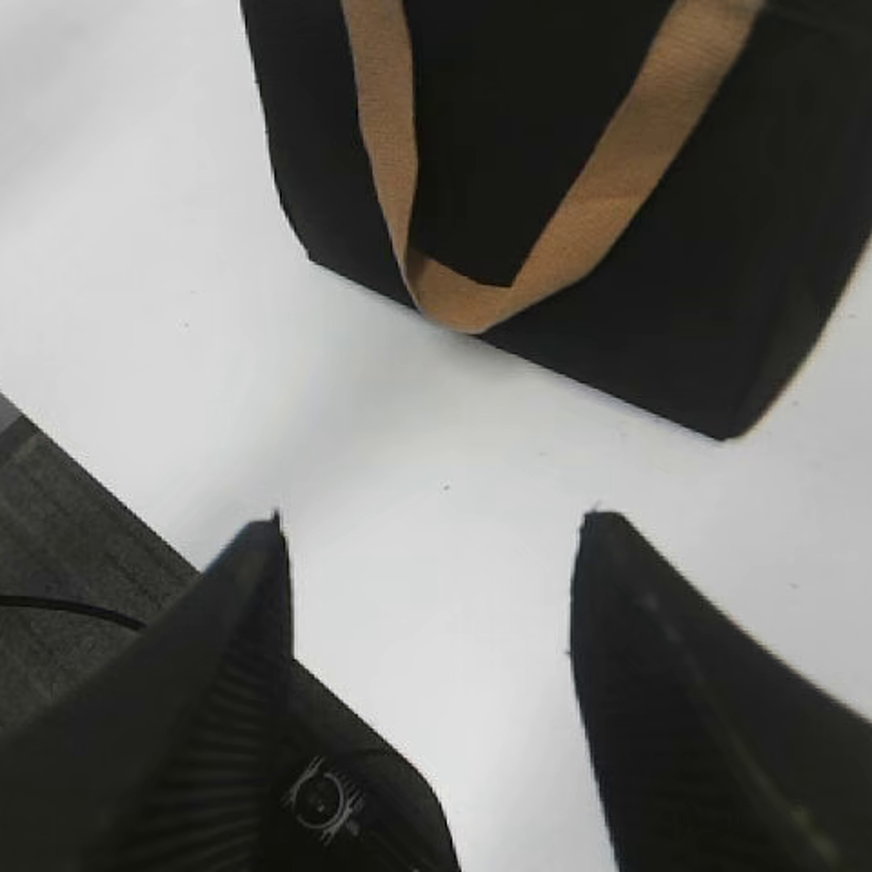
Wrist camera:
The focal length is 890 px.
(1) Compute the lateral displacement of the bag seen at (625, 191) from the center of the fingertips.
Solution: 69 mm right
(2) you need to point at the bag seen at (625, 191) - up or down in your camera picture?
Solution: up
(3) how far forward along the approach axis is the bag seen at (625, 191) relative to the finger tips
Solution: approx. 201 mm
